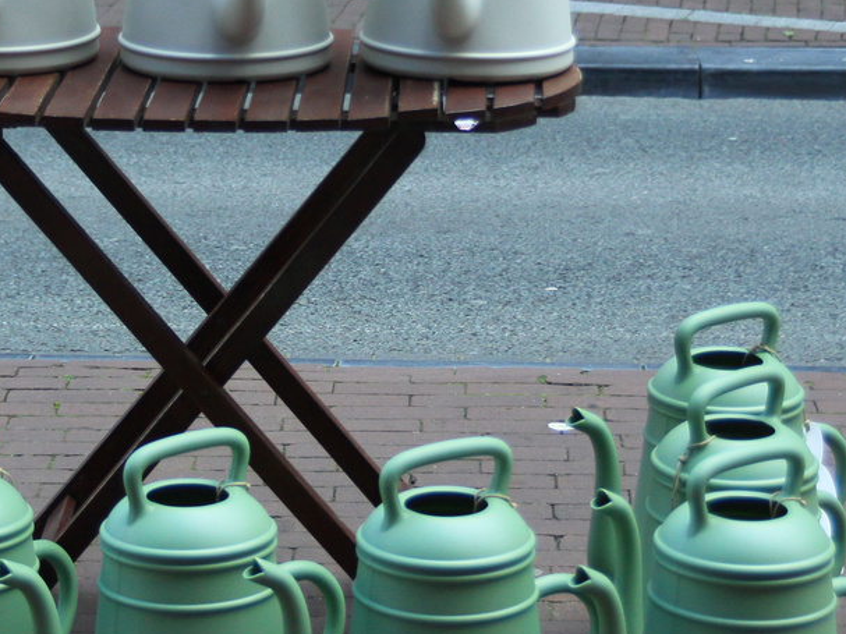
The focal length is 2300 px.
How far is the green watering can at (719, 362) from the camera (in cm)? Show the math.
Edges: (643, 431), (804, 390)
Physical size ≈ 30.1 cm
Apparent size = √((804 - 643)² + (431 - 390)²) = 166 px
Depth = focal length × physical size / apparent size = 2300 × 30.1 / 166 = 417.0 cm
